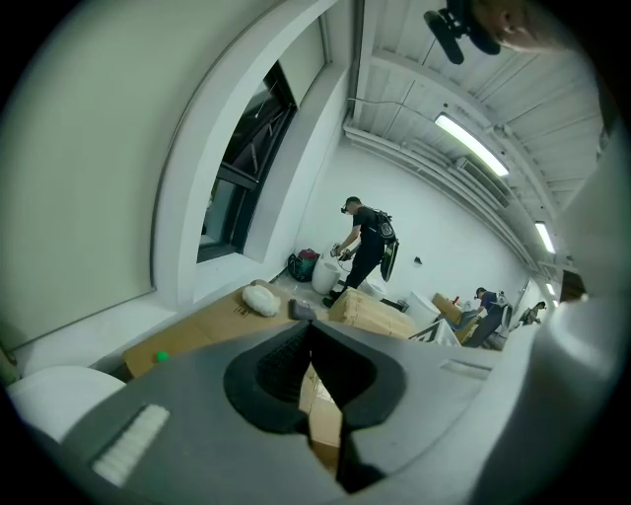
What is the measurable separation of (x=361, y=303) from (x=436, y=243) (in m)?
2.747

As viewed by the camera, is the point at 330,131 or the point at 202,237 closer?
the point at 202,237

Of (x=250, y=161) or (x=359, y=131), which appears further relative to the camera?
(x=359, y=131)

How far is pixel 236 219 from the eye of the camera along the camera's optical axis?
125.4 centimetres

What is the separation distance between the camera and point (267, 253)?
135.4cm

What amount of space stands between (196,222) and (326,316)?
2.501 ft

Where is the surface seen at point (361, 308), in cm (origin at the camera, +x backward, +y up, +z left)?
(-76.4, -31.6, -26.2)

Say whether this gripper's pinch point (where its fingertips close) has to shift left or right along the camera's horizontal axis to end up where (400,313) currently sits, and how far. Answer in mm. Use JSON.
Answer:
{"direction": "right", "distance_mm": 590}

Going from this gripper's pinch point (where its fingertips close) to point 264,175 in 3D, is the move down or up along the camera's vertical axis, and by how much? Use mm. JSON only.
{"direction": "up", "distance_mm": 702}

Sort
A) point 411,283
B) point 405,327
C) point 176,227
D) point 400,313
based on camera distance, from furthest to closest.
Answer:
1. point 411,283
2. point 400,313
3. point 405,327
4. point 176,227

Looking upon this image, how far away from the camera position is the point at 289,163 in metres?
1.135

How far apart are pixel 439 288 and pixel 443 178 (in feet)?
7.274

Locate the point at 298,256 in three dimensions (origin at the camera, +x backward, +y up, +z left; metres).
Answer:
(-2.550, -0.106, 0.265)

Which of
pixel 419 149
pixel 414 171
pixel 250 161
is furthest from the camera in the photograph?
pixel 414 171

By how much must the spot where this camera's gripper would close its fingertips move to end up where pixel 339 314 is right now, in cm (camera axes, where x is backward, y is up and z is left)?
(-62.8, -28.0, -12.9)

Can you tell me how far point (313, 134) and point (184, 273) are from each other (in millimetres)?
1363

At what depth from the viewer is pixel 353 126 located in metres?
2.040

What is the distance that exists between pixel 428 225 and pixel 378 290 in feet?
5.545

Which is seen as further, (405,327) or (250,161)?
(250,161)

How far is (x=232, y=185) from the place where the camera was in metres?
1.199

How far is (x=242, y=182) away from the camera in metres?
1.000

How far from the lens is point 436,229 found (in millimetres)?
2412

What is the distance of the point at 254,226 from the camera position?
1267mm

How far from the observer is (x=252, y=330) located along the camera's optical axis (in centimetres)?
49.9

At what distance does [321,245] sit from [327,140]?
1692mm

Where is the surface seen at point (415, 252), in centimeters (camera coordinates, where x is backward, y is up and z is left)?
(-254.2, -4.2, -197.0)

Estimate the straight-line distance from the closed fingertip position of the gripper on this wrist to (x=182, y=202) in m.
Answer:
0.575
